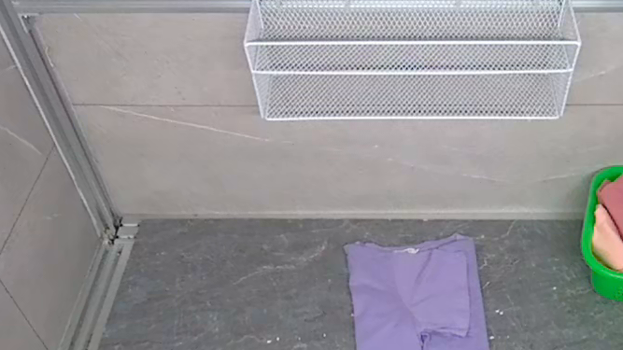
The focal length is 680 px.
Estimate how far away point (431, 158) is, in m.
1.167
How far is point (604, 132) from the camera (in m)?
1.121
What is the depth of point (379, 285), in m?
1.120
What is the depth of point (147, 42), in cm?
99.8
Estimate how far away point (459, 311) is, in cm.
109.3
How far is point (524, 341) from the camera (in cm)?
106.5
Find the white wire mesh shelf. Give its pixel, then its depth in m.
(308, 64), 0.895 m
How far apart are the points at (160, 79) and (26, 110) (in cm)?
20.5
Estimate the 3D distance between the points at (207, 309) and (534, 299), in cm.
53.3
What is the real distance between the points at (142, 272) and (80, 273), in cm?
13.2
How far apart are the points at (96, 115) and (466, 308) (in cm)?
67.0
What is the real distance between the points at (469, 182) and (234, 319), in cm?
46.7
